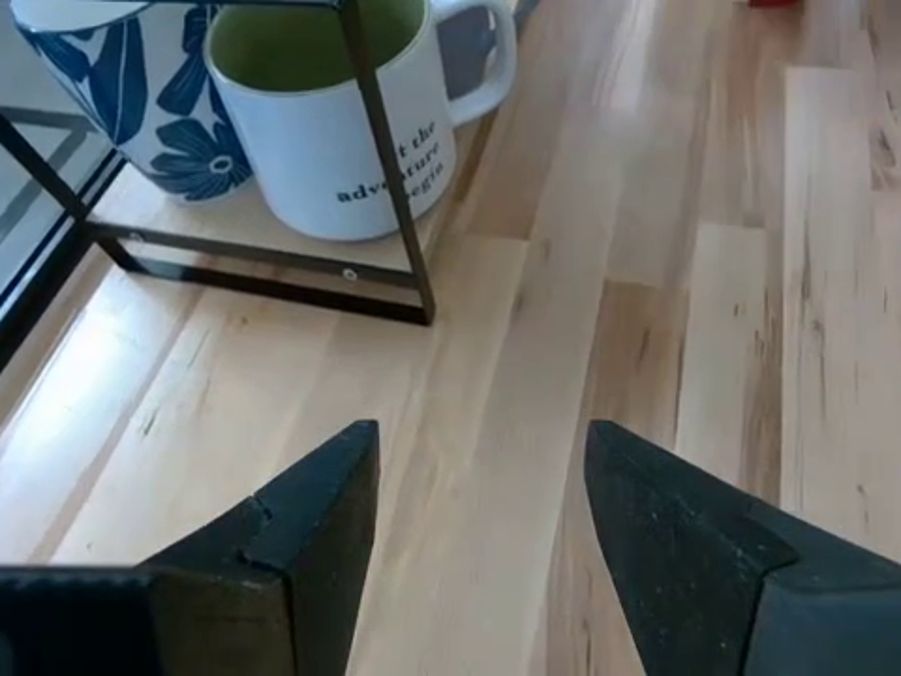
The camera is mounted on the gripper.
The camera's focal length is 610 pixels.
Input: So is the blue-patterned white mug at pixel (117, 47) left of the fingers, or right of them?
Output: left
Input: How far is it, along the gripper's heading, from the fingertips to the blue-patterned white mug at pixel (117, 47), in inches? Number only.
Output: 6.6
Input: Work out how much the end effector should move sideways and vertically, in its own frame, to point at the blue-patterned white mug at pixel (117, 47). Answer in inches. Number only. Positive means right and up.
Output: (-5.4, 3.3)
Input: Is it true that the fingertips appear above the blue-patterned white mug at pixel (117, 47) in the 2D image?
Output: no
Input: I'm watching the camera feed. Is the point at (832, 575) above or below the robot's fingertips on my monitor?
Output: below
